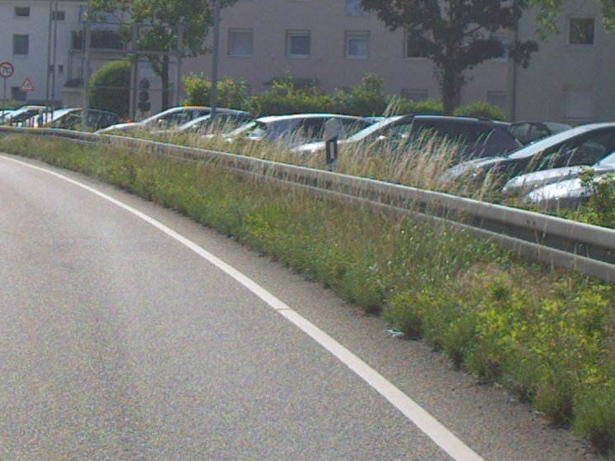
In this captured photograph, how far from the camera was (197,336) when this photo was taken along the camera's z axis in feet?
61.9

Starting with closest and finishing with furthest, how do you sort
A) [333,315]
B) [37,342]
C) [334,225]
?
[37,342]
[333,315]
[334,225]

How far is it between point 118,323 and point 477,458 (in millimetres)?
7894

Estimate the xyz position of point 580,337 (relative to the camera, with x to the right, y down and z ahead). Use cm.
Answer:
(144, 56, 1501)

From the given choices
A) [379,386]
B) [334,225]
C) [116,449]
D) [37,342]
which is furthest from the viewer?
[334,225]

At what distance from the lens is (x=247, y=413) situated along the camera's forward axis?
47.2 feet

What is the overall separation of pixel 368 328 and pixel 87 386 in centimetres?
447

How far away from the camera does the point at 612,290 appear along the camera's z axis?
55.6 ft

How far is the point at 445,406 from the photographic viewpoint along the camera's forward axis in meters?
14.7

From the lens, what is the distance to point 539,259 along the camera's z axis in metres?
19.3

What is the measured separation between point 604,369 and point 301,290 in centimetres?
991

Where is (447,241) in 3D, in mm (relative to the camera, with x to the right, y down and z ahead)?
(1015, 78, 20652)

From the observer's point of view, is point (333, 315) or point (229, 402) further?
point (333, 315)

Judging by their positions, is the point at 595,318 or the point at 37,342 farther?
the point at 37,342

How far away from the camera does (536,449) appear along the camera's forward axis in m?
12.9

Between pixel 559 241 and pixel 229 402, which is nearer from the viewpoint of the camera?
pixel 229 402

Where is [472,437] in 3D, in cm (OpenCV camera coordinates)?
(77, 96, 1328)

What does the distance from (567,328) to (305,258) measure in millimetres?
11480

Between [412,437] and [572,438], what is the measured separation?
75 cm

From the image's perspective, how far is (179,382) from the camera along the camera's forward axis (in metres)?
15.8

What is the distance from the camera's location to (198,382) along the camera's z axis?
15837 millimetres

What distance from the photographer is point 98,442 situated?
12985mm

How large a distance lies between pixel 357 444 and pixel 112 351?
5.07m
